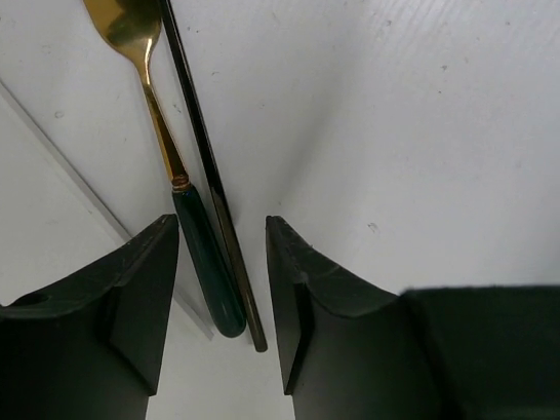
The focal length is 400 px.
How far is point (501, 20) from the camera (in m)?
0.144
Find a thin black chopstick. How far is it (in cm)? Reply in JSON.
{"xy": [177, 51], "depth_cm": 14.4}
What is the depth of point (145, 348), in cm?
9.6
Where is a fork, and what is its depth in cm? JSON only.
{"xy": [121, 4], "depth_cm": 13.6}
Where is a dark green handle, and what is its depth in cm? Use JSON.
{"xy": [218, 290], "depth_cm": 18.1}
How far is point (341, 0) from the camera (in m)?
0.139
